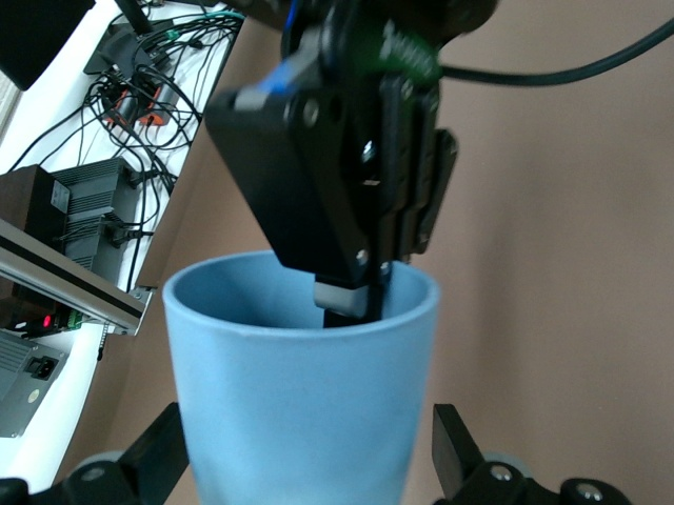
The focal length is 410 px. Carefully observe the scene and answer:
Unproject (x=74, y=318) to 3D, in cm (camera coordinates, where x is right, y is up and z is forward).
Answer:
(-41.1, -9.5, 62.5)

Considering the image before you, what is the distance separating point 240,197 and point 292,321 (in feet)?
1.740

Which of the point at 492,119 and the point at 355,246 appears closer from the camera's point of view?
the point at 355,246

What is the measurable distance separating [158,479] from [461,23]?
201 mm

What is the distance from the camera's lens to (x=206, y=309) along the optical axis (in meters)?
0.151

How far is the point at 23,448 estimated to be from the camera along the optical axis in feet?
1.789

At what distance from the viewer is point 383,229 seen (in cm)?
15.6

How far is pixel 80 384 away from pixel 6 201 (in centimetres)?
30.0

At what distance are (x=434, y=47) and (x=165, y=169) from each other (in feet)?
2.230

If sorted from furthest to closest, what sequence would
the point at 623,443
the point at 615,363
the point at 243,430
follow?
1. the point at 615,363
2. the point at 623,443
3. the point at 243,430

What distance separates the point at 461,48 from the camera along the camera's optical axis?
2.194 feet

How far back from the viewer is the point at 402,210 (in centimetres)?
16.3

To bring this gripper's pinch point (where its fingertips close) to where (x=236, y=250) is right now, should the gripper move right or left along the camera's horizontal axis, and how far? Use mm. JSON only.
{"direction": "left", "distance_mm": 149}

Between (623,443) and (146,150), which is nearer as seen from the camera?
(623,443)

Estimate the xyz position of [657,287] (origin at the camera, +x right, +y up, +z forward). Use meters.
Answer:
(0.377, -0.036, 0.481)

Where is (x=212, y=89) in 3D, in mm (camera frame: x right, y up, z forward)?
(-260, 340, 823)

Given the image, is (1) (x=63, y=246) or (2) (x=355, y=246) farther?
(1) (x=63, y=246)

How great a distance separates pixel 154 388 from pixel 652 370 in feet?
1.983

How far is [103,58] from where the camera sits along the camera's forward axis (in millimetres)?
933

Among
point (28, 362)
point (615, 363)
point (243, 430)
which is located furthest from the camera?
point (28, 362)

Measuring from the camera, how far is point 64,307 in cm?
63.1

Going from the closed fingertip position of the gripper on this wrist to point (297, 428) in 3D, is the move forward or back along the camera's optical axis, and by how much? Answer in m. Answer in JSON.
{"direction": "back", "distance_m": 0.053}

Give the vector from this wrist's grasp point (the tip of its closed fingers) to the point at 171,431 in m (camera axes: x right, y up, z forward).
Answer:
(-0.045, 0.005, -0.033)

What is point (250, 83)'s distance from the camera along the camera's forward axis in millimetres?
801

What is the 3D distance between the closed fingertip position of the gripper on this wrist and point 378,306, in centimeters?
4.9

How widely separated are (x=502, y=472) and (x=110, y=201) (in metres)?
0.718

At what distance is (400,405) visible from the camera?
12.4 cm
